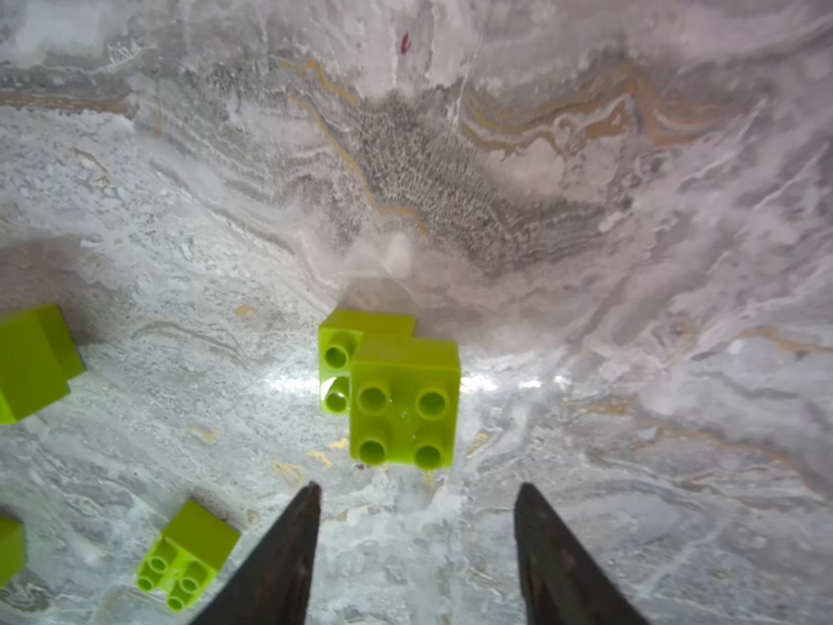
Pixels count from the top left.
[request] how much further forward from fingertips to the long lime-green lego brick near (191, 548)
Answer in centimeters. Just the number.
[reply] 3.4
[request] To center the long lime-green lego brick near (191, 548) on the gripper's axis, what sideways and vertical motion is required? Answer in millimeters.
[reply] left 102, then down 77
